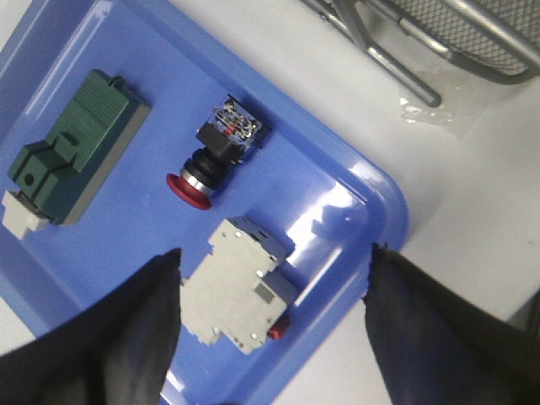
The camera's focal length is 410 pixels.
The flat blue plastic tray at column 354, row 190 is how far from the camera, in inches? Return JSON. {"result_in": 11.0}
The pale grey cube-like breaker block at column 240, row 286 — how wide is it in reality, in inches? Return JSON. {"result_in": 2.5}
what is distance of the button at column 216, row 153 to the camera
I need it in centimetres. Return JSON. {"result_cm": 28.1}
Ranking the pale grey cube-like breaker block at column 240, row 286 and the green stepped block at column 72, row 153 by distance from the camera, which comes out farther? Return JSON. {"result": "green stepped block"}
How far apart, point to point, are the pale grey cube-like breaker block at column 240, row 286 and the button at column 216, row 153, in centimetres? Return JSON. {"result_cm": 9.0}
